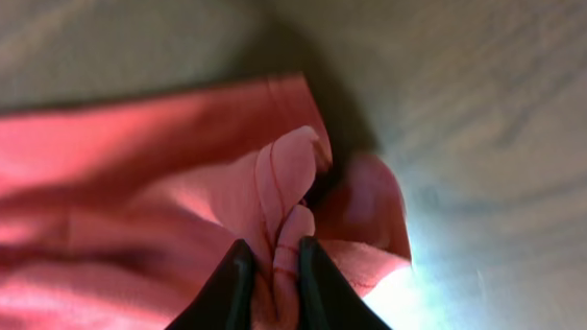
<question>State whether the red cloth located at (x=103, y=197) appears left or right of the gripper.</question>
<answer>left</answer>
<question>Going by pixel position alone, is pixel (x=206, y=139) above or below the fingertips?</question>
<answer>above</answer>
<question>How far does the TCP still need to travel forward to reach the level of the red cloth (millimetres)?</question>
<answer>109 millimetres</answer>
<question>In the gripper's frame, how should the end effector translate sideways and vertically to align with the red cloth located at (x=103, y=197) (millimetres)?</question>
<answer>left: 109 millimetres, then down: 52 millimetres</answer>
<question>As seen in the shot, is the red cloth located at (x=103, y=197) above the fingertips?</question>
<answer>yes</answer>
